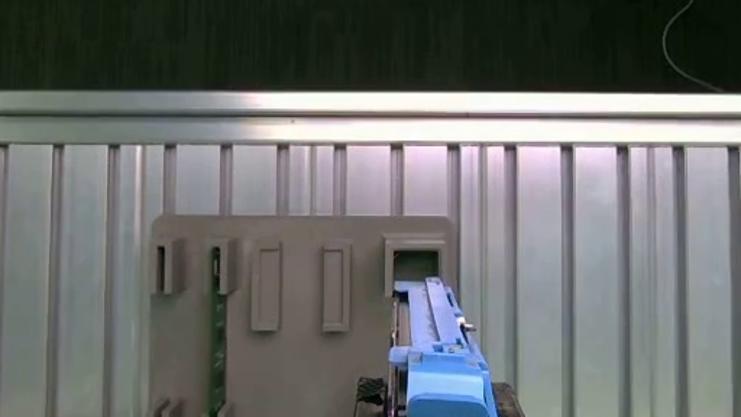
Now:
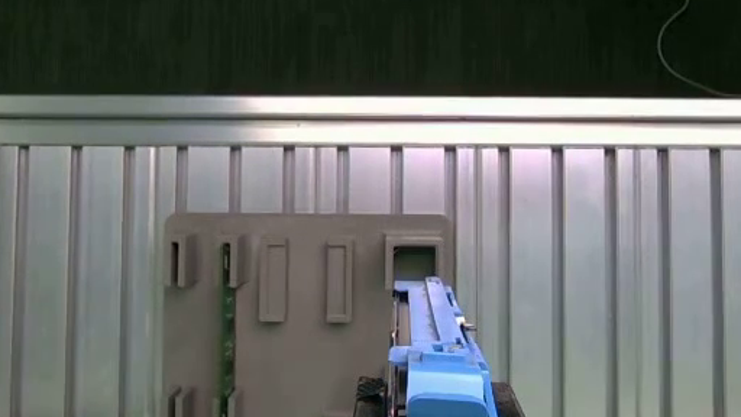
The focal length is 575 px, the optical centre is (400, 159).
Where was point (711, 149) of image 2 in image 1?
[729, 147]
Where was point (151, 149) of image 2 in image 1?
[137, 148]
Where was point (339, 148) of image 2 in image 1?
[336, 146]
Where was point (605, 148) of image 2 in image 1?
[617, 146]
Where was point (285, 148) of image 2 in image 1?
[279, 146]
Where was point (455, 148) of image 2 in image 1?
[458, 146]
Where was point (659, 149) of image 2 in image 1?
[674, 147]
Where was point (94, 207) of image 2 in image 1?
[77, 209]
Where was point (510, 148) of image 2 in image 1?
[516, 146]
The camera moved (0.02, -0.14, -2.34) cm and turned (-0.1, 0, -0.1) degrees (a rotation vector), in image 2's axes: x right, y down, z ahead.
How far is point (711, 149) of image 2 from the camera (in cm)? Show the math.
Match in image 1: (729, 147)
Lens distortion: small
Without the rotation = (729, 147) rotated by (0.1, 0, 0.1) degrees = (729, 147)
Disparity in x = 729 - 711 = 18 px
Pixels from centre = 729 - 400 = 329 px
Depth = (focal length * move right - pixels from centre * move ahead) / disparity = (575 * 0.02 - 329 * (-2.34)) / 18 = (11.5 - (-769.86)) / 18 = 781.36 / 18 = 43.4 cm
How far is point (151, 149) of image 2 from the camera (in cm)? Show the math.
Match in image 1: (137, 148)
Lens distortion: small
Without the rotation = (137, 148) rotated by (0.1, 0, 0.1) degrees = (137, 147)
Disparity in x = 137 - 151 = -14 px
Pixels from centre = 137 - 400 = -263 px
Depth = (focal length * move right - pixels from centre * move ahead) / disparity = (575 * 0.02 - (-263) * (-2.34)) / (-14) = (11.5 - 615.42) / (-14) = -603.92 / (-14) = 43.1 cm
